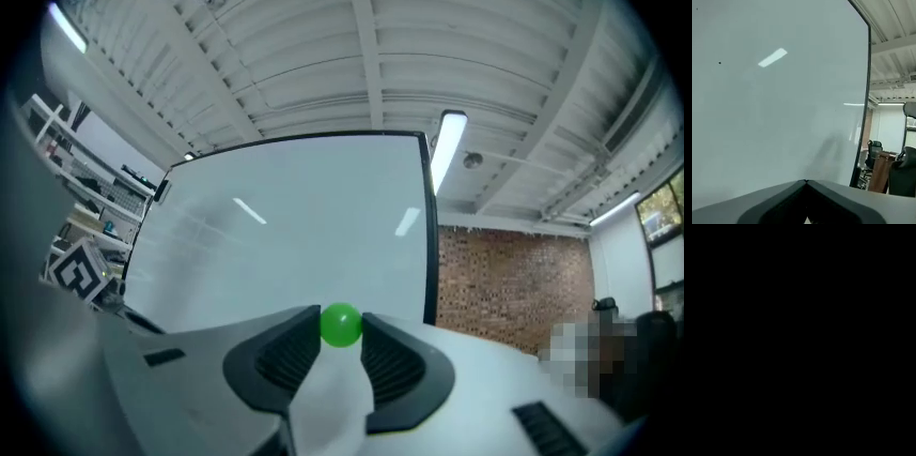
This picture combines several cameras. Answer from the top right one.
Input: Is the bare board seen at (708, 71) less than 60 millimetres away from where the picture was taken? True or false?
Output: false
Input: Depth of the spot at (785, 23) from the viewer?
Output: 213 millimetres
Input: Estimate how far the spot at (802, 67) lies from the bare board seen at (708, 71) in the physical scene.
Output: 161 millimetres
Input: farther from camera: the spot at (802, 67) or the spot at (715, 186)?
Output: the spot at (802, 67)
